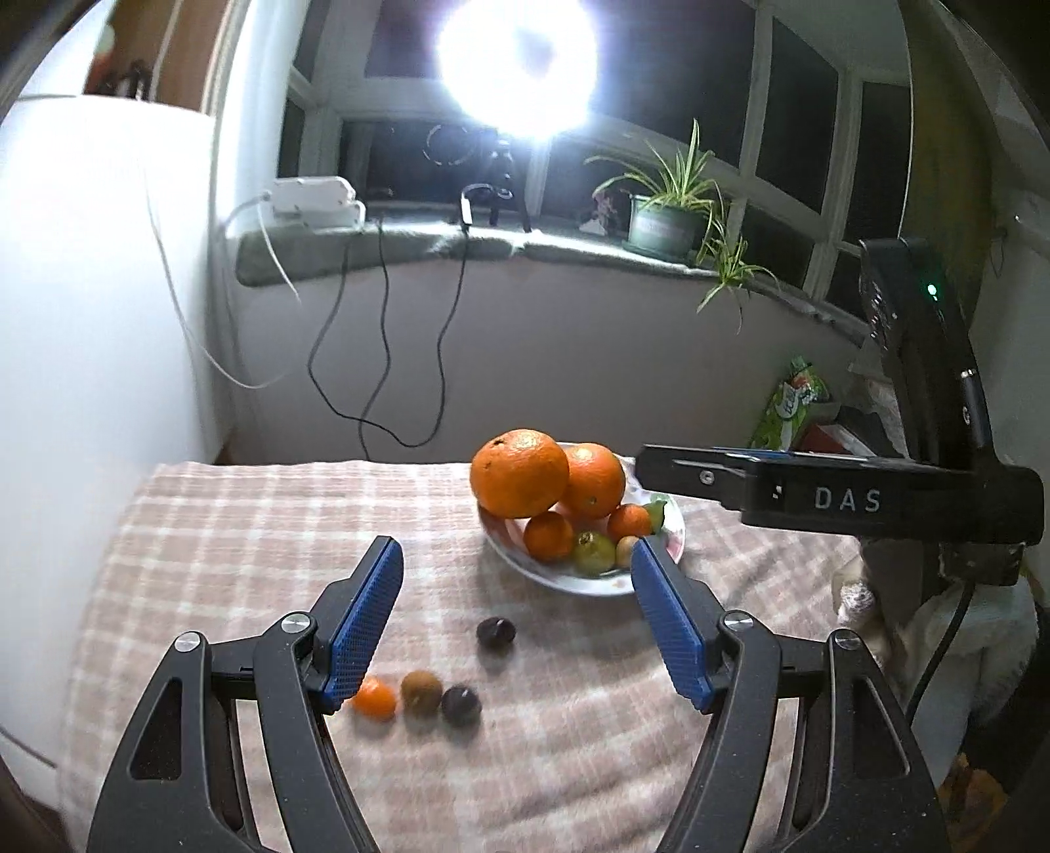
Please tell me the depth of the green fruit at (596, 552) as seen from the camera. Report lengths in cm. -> 28.9
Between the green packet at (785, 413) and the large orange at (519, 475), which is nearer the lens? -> large orange
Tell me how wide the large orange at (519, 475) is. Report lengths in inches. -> 2.8
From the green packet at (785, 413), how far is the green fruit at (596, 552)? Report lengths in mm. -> 840
